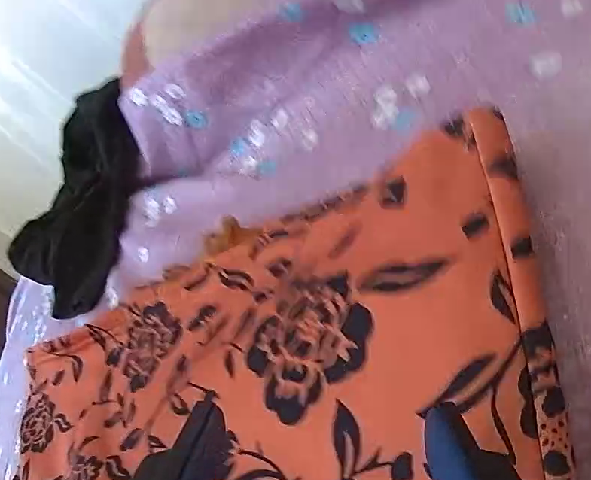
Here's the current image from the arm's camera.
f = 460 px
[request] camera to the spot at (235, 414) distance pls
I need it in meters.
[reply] Around 0.223 m.
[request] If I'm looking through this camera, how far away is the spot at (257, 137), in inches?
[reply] Its depth is about 17.3 in.
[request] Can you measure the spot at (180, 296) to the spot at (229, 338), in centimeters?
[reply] Straight line: 9.1 cm.
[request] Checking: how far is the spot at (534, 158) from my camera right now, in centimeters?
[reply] 22.0 cm, roughly.
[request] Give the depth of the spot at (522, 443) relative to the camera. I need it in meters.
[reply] Its depth is about 0.116 m.
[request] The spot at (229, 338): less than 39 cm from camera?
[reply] Yes
